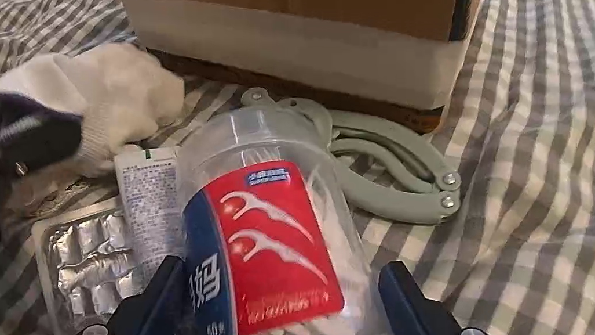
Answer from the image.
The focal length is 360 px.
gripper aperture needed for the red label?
I'd estimate 2.7 centimeters.
